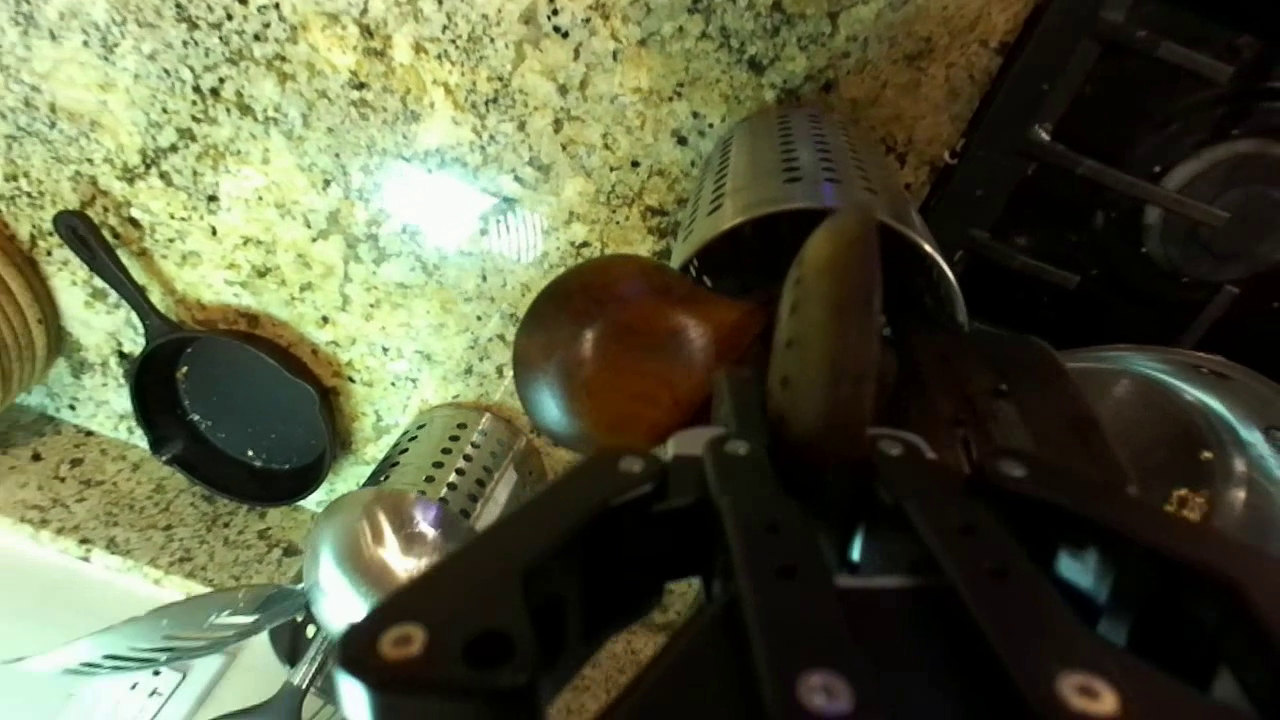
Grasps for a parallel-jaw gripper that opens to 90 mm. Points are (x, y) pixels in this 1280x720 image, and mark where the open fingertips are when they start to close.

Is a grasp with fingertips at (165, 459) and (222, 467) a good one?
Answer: No

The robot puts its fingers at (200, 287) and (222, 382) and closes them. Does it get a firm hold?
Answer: Yes

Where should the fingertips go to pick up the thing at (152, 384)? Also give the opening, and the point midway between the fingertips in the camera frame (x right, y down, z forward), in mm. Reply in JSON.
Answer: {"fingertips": [[222, 291], [222, 390]], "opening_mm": 89, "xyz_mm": [-312, -13, 542]}

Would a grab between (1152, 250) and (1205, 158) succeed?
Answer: Yes

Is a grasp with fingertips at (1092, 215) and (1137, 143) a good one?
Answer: Yes

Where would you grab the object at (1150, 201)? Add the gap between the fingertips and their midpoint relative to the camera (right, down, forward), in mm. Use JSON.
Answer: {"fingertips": [[1108, 215], [1150, 157]], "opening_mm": 34, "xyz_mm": [261, -93, 395]}

